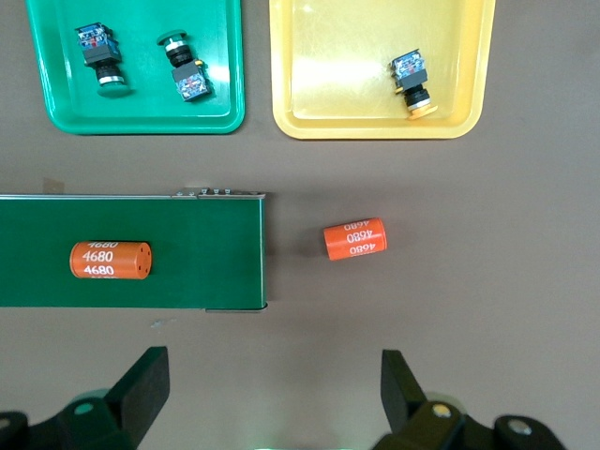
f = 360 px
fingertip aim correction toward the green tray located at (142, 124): left by 195 mm and up by 156 mm
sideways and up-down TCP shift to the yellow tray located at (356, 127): right by 84 mm and up by 152 mm
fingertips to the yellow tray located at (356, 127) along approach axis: 325 mm
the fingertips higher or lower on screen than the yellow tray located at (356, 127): lower
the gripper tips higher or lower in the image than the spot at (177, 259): lower
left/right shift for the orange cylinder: left by 221 mm
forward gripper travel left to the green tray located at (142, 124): 329 mm
